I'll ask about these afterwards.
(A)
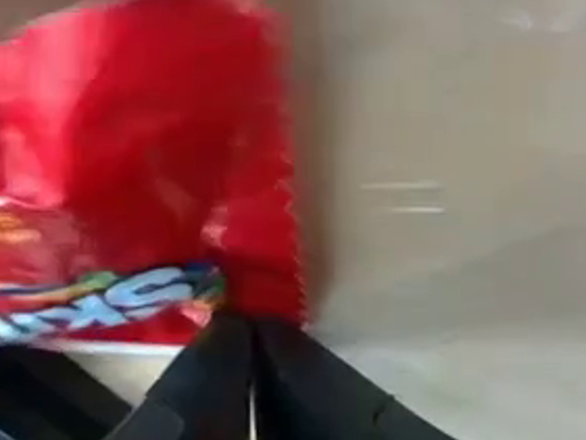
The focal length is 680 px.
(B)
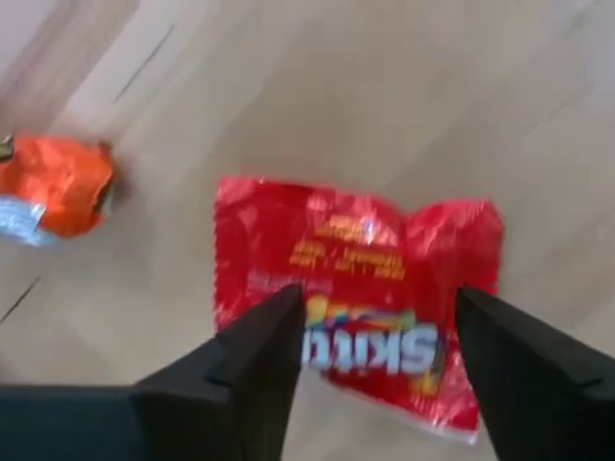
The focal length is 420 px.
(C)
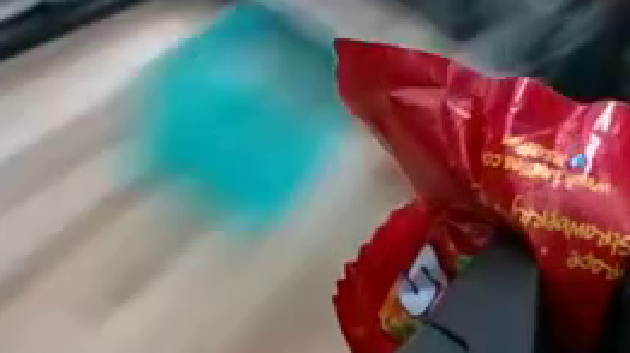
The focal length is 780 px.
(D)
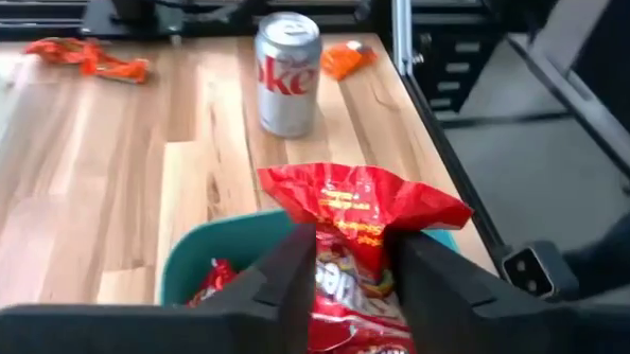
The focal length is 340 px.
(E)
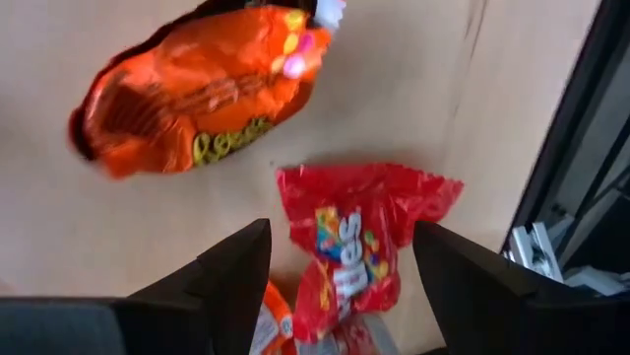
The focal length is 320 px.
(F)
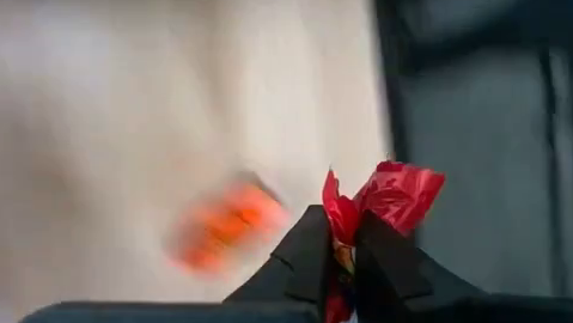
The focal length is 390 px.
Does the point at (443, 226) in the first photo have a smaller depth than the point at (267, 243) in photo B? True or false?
true
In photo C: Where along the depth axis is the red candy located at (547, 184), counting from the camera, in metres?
0.093 m
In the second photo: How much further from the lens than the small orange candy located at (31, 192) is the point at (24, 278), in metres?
0.028 m
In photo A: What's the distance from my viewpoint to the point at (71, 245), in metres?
0.088 m
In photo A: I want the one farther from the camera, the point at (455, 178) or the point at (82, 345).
the point at (82, 345)
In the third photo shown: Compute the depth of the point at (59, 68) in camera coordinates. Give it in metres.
0.597 m
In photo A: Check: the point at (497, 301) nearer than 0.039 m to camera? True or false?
false
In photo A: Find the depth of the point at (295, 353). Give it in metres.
0.087 m
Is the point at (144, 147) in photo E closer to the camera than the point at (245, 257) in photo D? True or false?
true
